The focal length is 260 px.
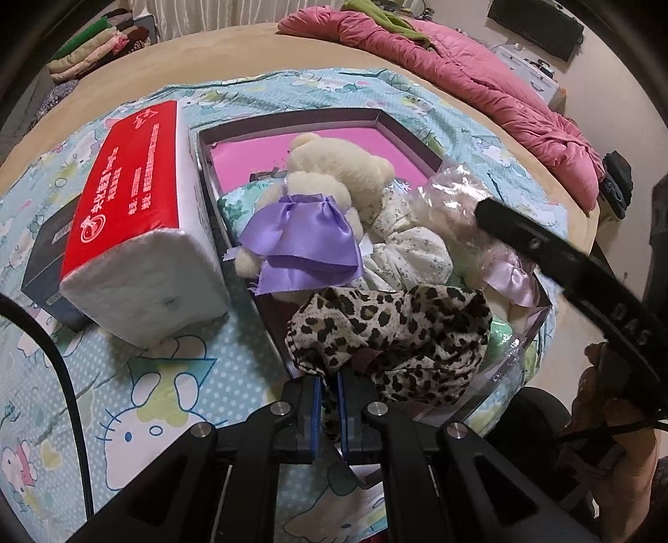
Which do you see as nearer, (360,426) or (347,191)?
(360,426)

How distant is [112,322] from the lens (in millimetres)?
100

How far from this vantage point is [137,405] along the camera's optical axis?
121 millimetres

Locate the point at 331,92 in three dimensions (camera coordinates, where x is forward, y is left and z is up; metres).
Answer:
(0.331, 0.001, 0.329)

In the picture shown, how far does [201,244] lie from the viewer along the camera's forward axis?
0.336 feet

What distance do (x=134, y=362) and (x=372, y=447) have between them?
0.532 feet

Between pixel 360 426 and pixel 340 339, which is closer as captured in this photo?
pixel 360 426

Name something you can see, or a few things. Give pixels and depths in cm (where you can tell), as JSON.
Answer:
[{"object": "purple satin skirt", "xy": [307, 238], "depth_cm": 10.6}, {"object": "shallow maroon box", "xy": [401, 135], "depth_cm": 25.9}, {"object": "dark box", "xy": [46, 247]}, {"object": "leopard-print cloth", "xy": [393, 326], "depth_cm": 9.9}, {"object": "black cable", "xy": [63, 376]}]

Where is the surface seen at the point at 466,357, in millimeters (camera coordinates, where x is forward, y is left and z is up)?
(100, -60, -29)

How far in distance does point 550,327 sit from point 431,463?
0.856ft

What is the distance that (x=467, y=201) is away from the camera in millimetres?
131

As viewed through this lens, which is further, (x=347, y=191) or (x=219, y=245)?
(x=219, y=245)

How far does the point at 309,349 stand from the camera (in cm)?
9.6

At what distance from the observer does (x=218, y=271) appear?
12.8cm

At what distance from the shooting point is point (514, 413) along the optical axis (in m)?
0.175

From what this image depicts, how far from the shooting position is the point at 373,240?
147 mm

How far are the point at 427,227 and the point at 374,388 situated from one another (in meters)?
0.100

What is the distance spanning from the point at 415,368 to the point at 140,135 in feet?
0.704
